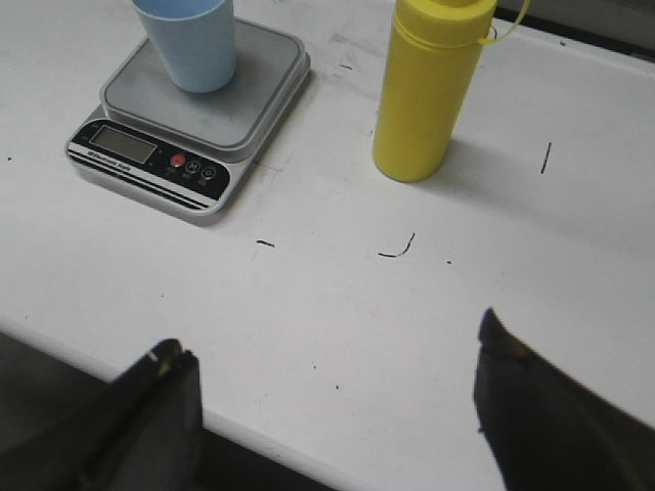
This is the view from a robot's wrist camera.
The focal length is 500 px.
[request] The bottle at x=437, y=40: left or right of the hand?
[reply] right
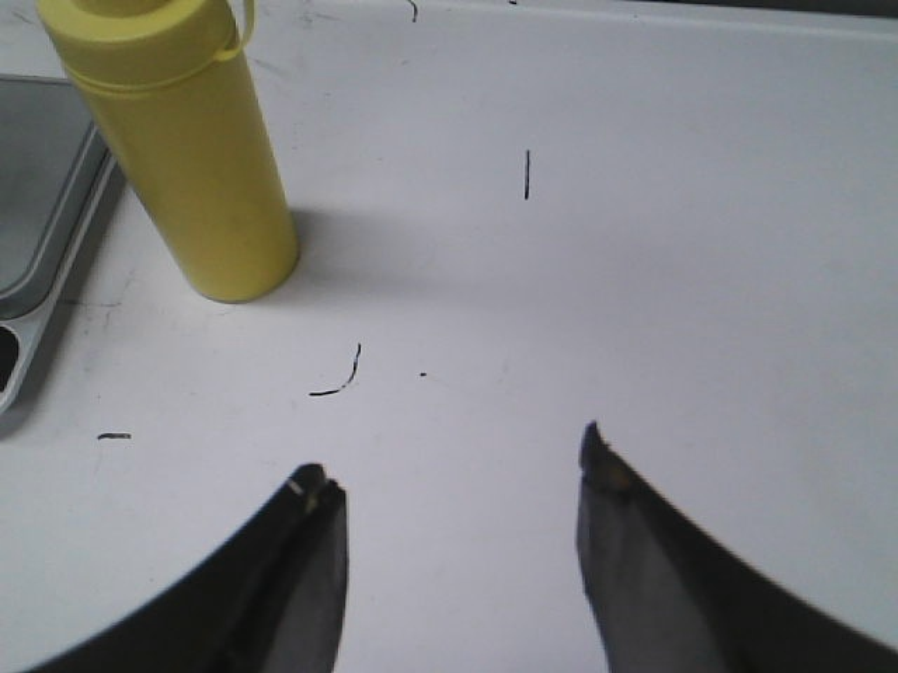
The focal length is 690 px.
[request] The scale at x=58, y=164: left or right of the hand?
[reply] left
